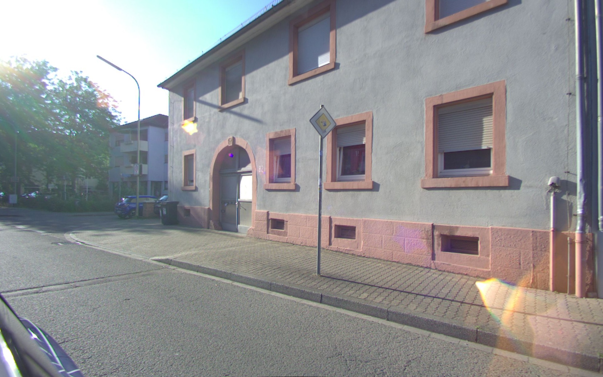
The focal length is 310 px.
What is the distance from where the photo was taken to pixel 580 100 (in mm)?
4480

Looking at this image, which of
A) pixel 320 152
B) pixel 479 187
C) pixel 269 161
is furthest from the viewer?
pixel 269 161

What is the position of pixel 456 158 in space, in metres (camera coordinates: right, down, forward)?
(3.16, -0.56, 6.20)

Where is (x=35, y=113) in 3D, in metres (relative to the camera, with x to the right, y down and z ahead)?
(-28.64, -7.82, 34.33)

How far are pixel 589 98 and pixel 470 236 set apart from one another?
2.52 m

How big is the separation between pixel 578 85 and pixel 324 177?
5010 mm

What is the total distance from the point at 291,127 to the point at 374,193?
334 cm

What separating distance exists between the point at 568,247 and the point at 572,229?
0.25m

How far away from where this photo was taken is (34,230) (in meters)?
13.6

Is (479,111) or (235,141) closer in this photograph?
(479,111)

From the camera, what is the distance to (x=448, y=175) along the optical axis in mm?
6017

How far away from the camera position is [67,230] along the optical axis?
13820mm

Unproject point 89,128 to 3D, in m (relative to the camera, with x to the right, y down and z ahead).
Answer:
(-28.23, -7.89, 42.72)

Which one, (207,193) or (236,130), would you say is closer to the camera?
(236,130)

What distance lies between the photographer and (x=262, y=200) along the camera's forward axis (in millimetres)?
9987

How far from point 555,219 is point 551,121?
4.68 ft

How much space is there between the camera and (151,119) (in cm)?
4104

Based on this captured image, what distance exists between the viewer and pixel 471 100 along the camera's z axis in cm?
574

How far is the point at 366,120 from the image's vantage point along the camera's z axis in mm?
7156

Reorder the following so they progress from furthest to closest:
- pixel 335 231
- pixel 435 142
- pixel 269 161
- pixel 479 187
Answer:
pixel 269 161, pixel 335 231, pixel 435 142, pixel 479 187

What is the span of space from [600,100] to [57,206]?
3145cm

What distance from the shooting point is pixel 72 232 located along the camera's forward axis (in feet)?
42.3

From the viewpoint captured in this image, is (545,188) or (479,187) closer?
(545,188)
